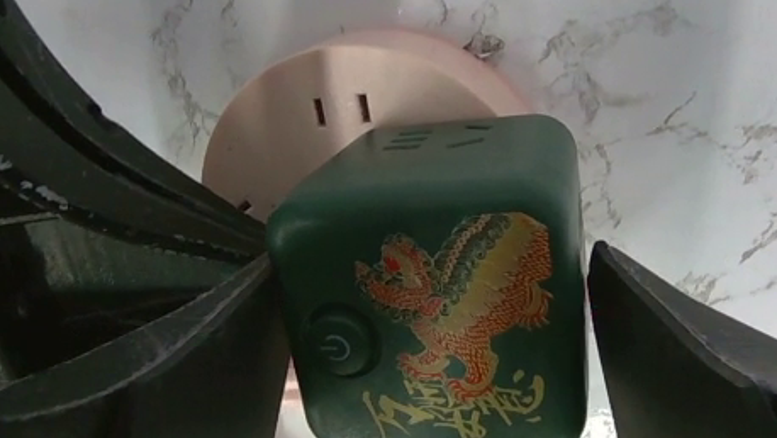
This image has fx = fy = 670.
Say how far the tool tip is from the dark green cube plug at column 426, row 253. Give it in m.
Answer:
0.034 m.
